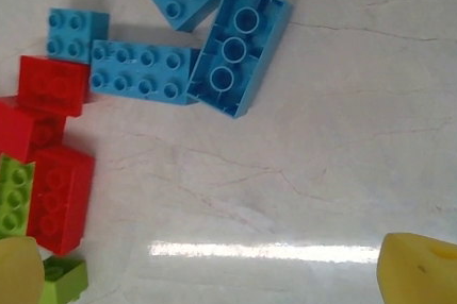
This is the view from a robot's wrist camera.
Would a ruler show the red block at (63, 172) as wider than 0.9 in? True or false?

True

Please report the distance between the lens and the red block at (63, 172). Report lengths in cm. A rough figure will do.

26 cm

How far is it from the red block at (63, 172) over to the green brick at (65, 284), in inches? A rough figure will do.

3 in

